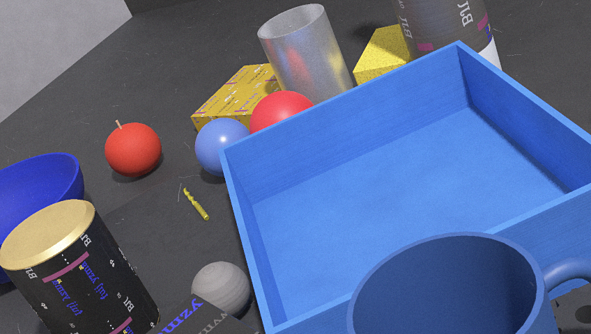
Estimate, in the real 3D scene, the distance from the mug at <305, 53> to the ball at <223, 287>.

approx. 27.1cm

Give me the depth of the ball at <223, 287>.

approx. 51.9cm

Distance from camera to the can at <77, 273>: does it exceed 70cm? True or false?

false

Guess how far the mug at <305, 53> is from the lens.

approx. 70.3cm

